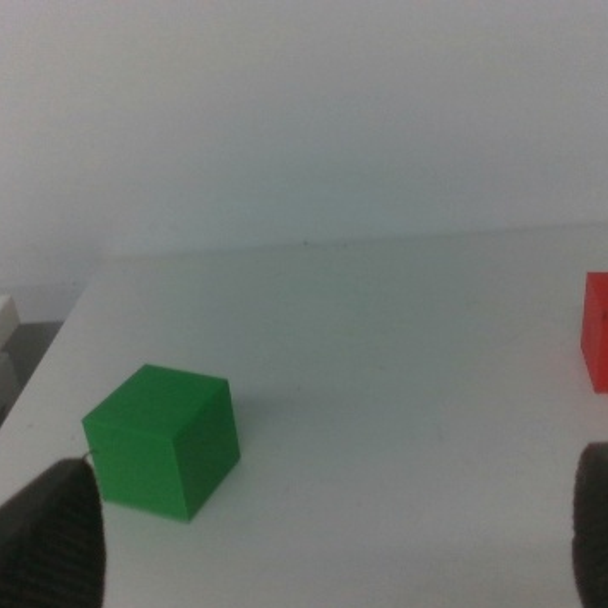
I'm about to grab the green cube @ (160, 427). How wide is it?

3.3 in

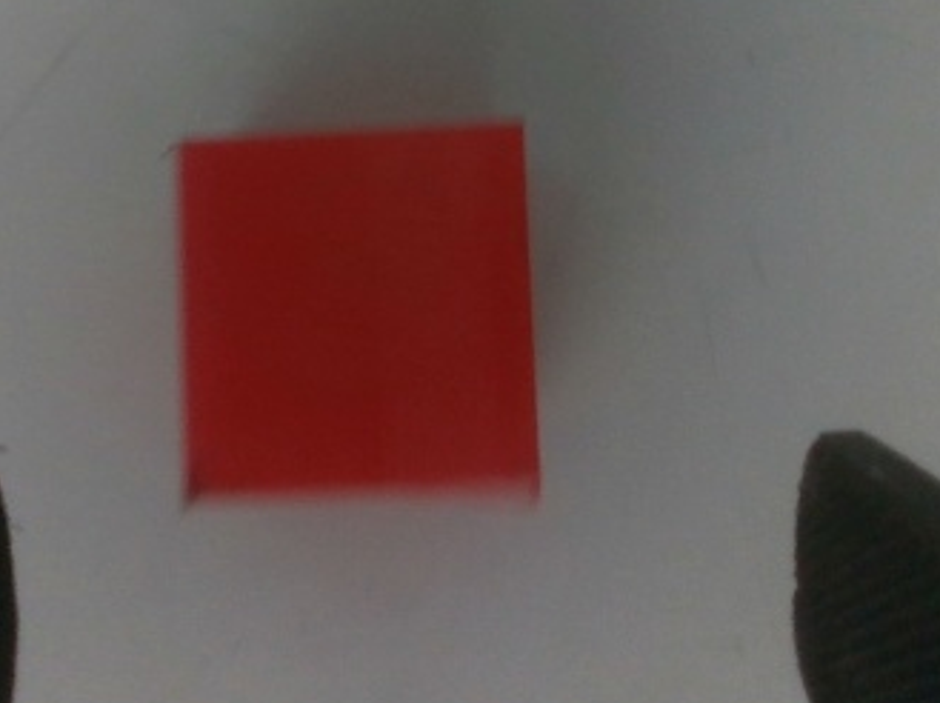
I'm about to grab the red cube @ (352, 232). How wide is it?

2.0 in

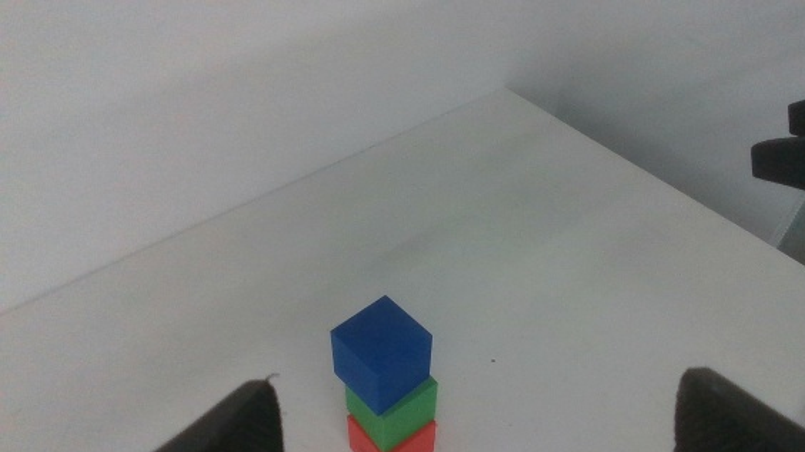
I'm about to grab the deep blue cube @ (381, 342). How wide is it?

2.6 in

